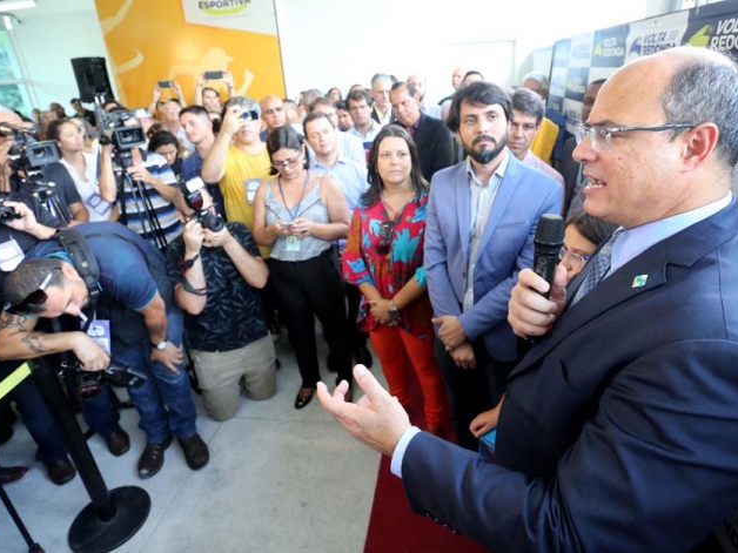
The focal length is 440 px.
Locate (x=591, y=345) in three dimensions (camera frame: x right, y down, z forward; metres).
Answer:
(0.42, 0.13, 0.81)

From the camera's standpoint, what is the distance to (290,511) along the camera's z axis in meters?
2.24

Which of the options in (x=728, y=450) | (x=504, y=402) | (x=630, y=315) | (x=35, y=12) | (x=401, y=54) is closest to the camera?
(x=728, y=450)

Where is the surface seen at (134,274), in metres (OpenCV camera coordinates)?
(-1.04, -0.01, 2.00)

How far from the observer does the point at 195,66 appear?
369 inches

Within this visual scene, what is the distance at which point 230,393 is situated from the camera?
9.26ft

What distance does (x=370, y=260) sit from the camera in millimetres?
2319

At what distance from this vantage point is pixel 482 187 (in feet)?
6.27

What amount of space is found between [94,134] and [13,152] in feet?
10.9

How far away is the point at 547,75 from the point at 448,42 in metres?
2.80

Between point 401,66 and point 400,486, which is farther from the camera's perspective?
point 401,66

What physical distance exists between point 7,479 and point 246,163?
2.37m

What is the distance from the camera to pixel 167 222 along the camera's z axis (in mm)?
3235

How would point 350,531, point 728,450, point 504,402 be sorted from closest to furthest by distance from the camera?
point 728,450, point 504,402, point 350,531

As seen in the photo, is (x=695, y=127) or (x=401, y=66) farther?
(x=401, y=66)

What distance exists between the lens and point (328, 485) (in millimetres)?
2365

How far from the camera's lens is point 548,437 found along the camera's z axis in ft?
3.04

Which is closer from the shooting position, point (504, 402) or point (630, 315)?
point (630, 315)

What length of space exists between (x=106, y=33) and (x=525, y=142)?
10613 millimetres

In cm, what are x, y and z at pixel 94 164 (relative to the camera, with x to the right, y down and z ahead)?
(-224, -92, 371)

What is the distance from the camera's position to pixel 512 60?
8792 millimetres

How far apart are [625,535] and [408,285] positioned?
1555mm

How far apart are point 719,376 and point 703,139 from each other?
0.42 metres
